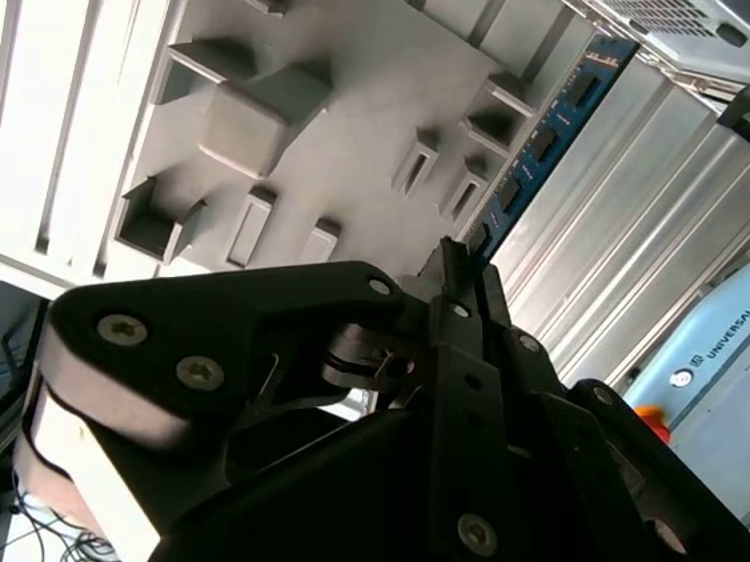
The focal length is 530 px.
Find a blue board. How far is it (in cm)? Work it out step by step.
Location: (605, 59)
Opposite edges: (474, 255), (618, 39)
Size in pixels = √((618 − 474)² + (255 − 39)²) = 260 px
Physical size ≈ 7.0 cm
Distance = focal length × physical size / size in pixels = 530 × 7.0 / 260 = 14.3 cm
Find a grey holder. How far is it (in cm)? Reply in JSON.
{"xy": [157, 233], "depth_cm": 34.9}
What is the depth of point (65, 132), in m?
0.333
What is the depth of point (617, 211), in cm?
36.9
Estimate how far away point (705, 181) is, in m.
0.358
